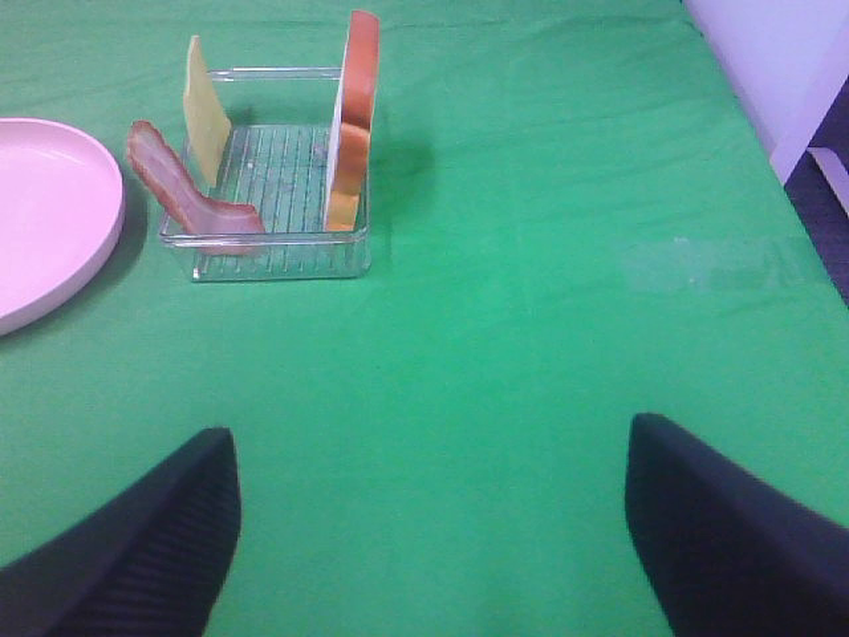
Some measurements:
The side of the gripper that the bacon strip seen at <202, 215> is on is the left.
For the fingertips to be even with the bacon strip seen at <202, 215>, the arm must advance 36.1cm.
